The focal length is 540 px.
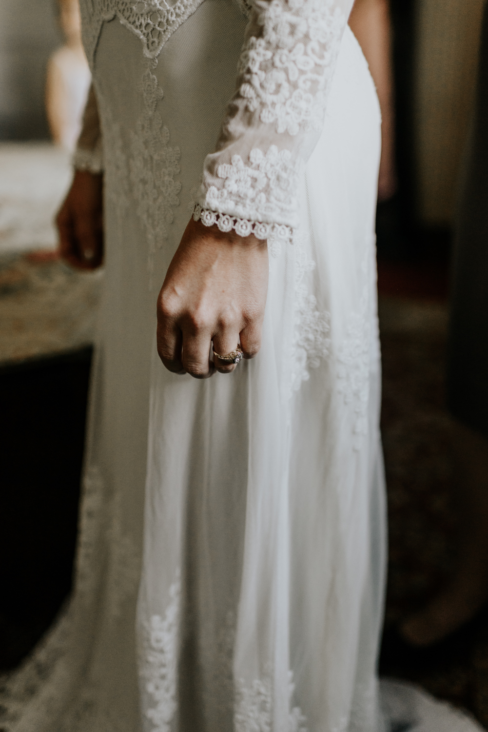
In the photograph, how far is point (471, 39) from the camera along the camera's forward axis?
2879mm

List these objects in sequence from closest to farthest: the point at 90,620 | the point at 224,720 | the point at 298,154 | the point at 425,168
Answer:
the point at 298,154, the point at 224,720, the point at 90,620, the point at 425,168

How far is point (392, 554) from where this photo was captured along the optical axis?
1306 millimetres

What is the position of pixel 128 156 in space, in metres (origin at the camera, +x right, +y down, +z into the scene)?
(-0.13, -0.24, 0.63)

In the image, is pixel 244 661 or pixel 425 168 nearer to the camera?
pixel 244 661

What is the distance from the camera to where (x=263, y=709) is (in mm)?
652

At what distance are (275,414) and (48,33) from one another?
237 centimetres

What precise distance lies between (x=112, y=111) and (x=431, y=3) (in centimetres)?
303

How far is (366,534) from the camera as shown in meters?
0.72

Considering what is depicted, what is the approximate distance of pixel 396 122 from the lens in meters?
3.13

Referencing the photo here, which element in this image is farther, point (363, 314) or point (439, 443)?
point (439, 443)

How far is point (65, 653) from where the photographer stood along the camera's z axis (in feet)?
3.18

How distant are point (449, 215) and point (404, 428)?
210cm

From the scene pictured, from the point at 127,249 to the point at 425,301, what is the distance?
2250mm

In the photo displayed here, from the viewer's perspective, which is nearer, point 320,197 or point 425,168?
point 320,197

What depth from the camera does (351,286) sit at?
0.64 metres

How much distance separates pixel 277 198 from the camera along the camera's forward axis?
1.50 feet

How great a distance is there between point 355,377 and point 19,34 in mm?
2356

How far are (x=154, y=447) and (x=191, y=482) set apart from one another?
65mm

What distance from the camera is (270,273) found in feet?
1.80

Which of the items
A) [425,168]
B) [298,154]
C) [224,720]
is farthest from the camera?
[425,168]

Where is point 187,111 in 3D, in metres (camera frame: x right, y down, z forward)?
(-0.05, -0.25, 0.52)

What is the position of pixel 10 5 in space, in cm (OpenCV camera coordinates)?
(-97, -149, 224)
